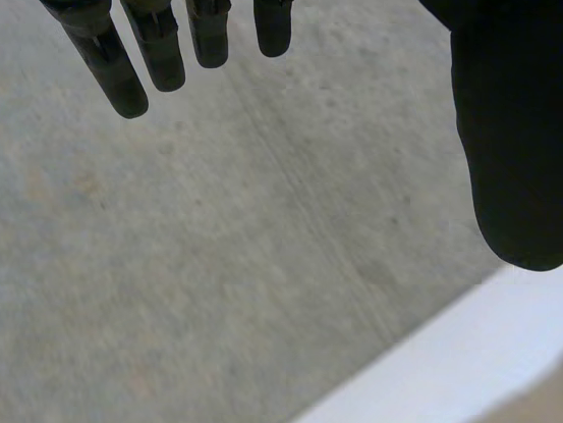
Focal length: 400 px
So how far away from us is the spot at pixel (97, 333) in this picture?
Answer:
Approximately 0.51 m.
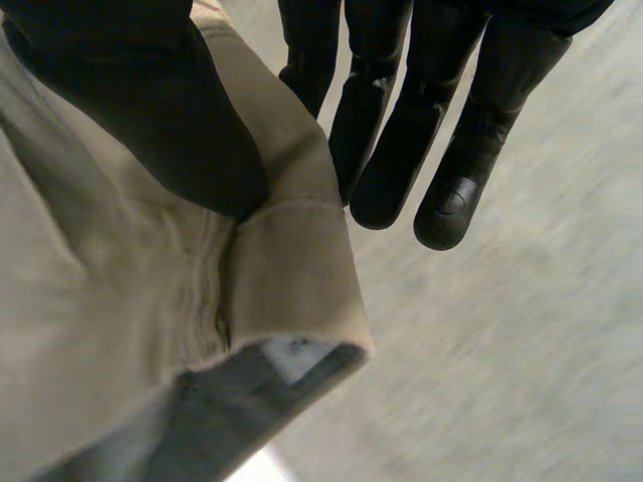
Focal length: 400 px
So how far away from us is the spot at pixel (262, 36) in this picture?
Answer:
Approximately 0.86 m.
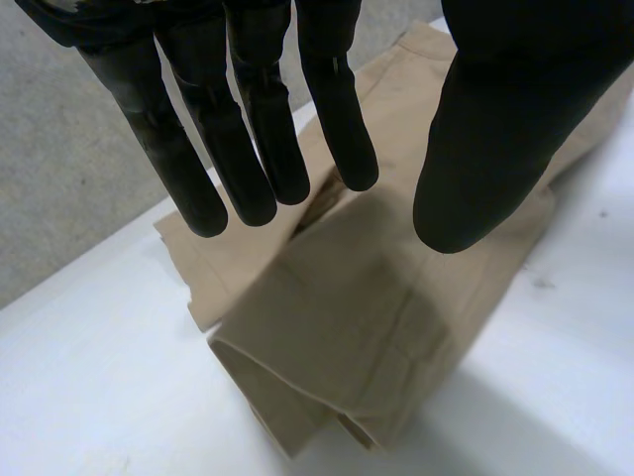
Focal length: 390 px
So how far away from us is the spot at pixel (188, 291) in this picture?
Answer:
Approximately 0.48 m.
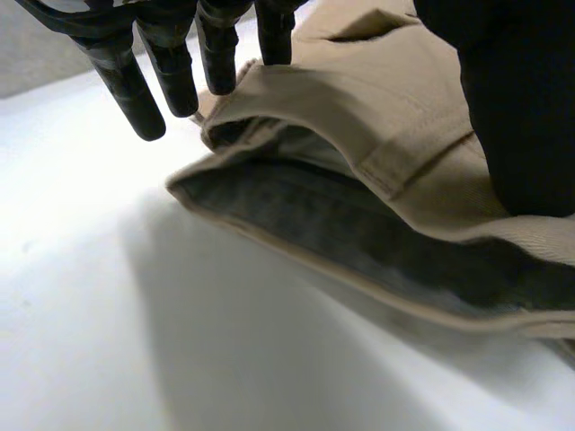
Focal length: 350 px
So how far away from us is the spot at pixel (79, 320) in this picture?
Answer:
Approximately 0.26 m.
